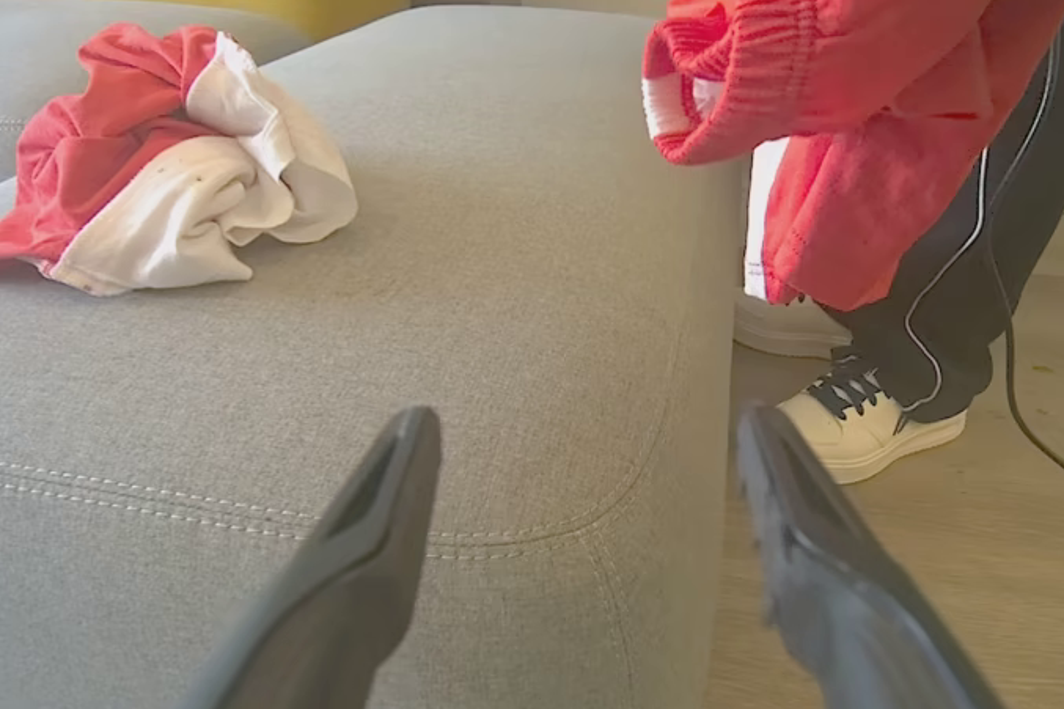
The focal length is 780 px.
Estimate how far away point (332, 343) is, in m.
0.37
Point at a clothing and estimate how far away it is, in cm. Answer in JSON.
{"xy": [179, 161], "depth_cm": 39.0}
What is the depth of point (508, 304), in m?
0.41
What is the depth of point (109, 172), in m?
0.39
